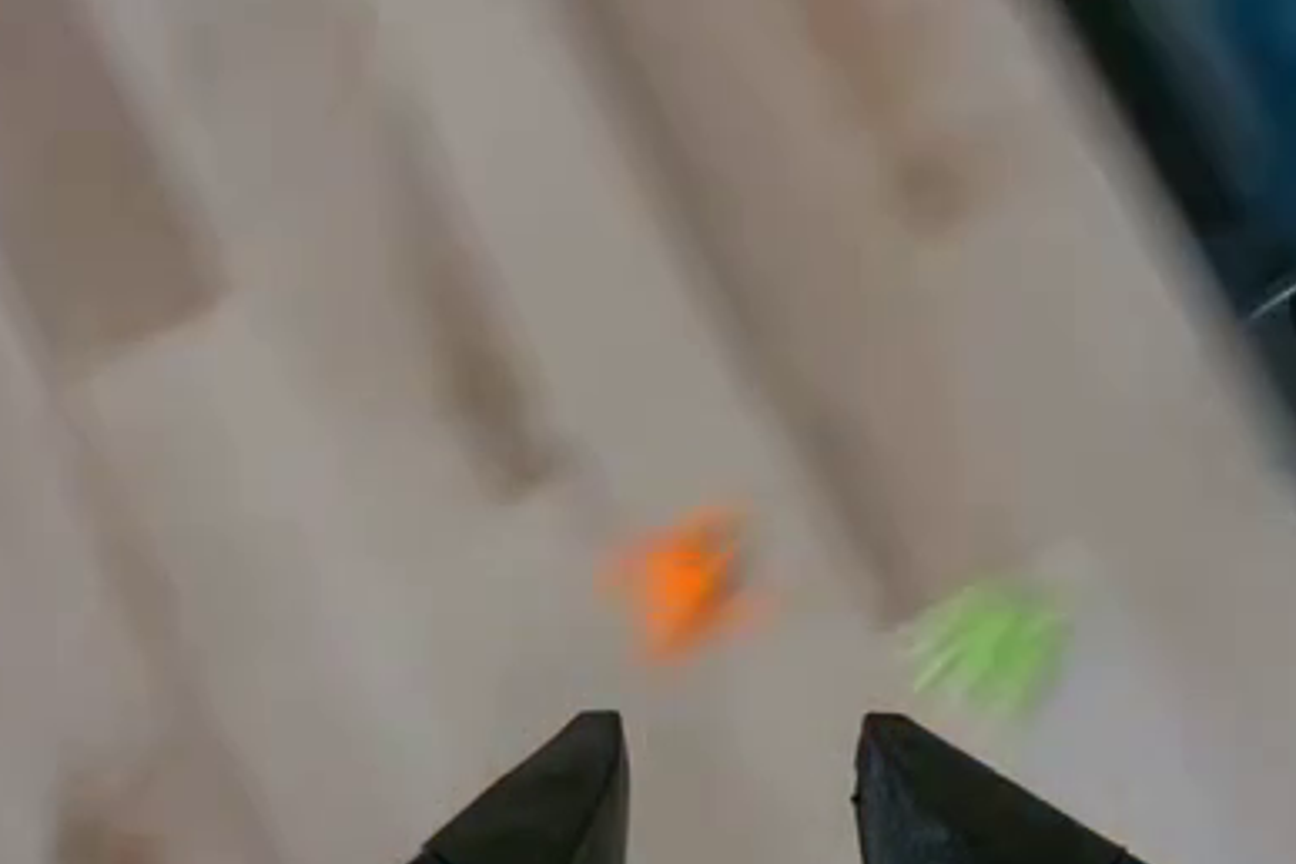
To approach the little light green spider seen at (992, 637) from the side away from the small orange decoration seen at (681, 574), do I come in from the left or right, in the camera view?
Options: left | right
right
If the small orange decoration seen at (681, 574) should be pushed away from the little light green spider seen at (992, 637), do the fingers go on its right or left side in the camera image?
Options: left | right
right
